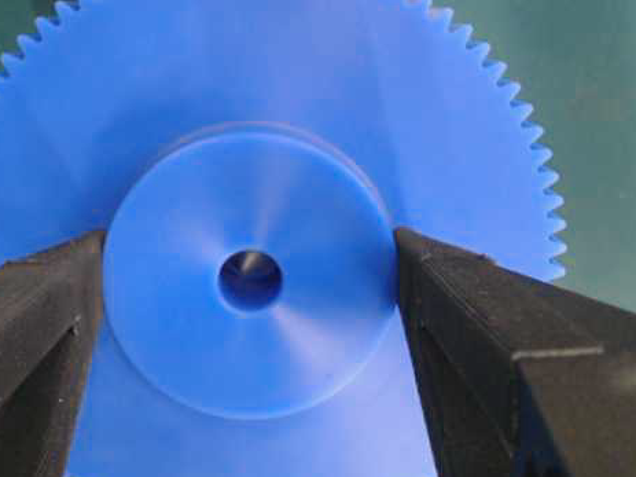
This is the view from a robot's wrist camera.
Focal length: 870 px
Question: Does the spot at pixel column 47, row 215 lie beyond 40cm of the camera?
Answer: Nope.

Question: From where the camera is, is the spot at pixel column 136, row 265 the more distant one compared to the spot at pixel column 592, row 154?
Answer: Nope.

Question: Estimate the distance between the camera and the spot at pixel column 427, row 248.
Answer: 14.4cm.

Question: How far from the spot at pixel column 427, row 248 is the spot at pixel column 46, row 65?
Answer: 7.7cm.

